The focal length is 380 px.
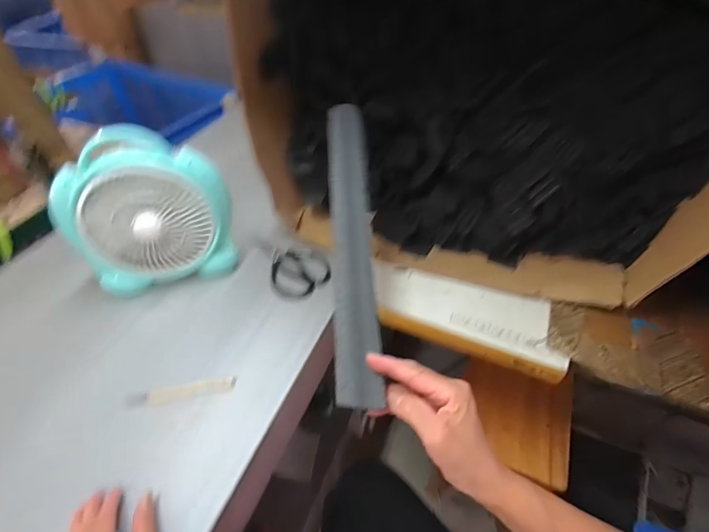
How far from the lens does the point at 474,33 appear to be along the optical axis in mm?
522

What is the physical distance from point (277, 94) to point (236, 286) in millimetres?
329

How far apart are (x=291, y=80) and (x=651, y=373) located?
0.684 m

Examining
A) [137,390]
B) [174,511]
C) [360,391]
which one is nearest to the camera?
[360,391]

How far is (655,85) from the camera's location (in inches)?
18.55

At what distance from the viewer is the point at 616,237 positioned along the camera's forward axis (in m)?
0.598

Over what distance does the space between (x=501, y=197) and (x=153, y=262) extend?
1.868ft

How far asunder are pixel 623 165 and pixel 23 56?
258.0 cm

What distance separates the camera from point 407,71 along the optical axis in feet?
1.909

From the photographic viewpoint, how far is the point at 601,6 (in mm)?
462

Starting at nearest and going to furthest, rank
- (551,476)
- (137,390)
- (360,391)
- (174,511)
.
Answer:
(360,391) < (174,511) < (137,390) < (551,476)

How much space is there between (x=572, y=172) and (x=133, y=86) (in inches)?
85.94

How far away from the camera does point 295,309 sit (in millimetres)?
623

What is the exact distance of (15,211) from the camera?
2.558 ft

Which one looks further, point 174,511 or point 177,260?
point 177,260

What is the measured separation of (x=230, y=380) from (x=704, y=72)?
2.330 feet

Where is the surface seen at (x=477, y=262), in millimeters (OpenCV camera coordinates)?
(220, -6, 683)

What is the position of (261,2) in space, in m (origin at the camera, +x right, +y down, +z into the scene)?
(-0.128, -0.362, 0.526)

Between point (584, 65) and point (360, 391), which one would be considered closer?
point (360, 391)

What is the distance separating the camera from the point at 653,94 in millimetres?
475

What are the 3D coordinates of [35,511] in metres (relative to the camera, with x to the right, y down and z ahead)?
(-0.359, 0.277, 0.431)

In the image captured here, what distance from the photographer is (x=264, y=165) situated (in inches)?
25.55

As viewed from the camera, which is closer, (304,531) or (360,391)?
(360,391)
